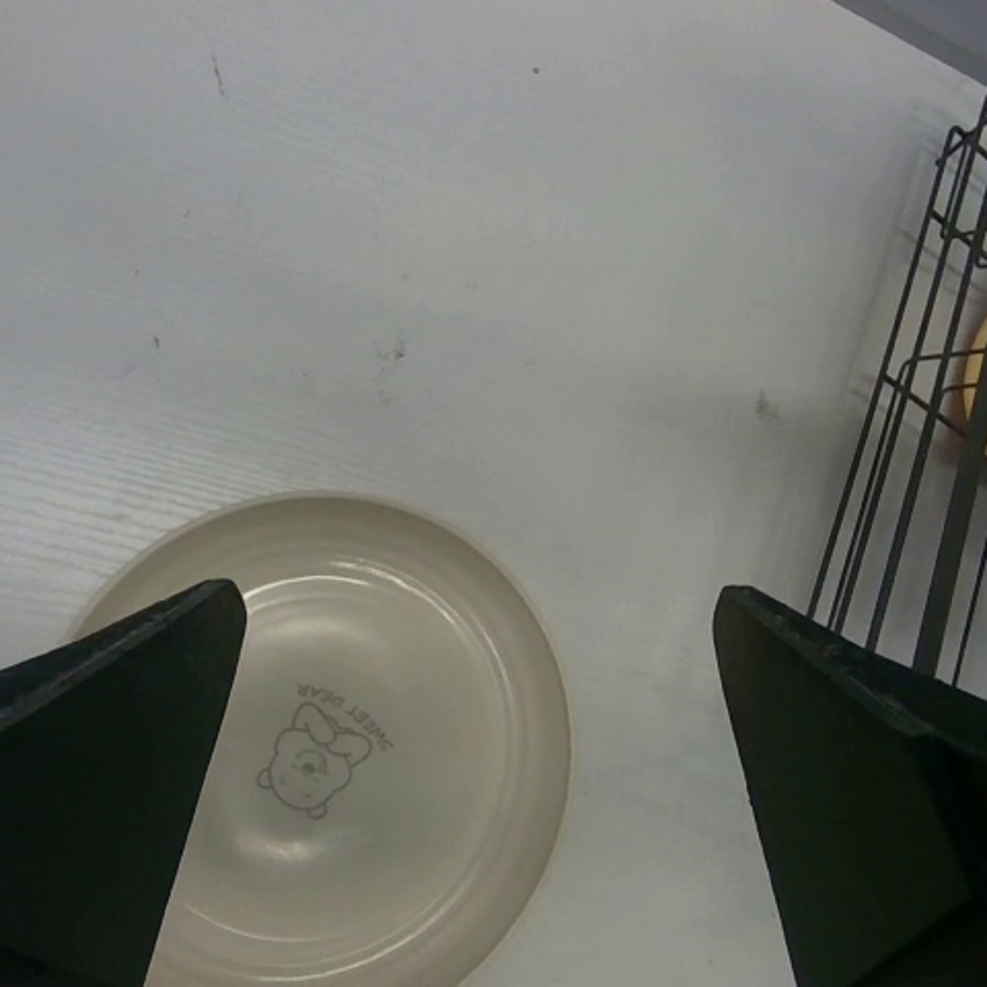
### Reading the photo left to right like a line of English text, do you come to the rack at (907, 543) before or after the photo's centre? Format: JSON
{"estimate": "after"}

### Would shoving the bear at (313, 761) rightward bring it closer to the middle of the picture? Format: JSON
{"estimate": "yes"}

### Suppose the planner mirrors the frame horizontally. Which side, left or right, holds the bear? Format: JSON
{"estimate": "right"}

